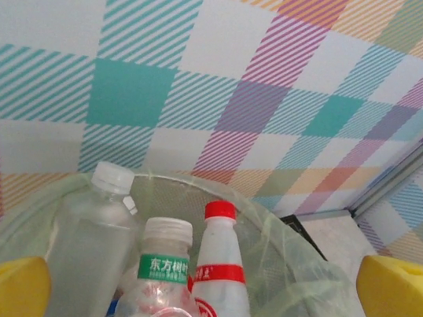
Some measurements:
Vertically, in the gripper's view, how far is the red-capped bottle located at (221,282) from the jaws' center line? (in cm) down by 13.0
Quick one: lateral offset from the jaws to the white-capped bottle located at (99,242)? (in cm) left by 7.5
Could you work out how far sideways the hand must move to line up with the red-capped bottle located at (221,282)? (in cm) right by 1.7
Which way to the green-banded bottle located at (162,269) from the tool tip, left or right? left
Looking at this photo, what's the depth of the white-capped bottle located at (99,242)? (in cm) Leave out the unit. 22.7
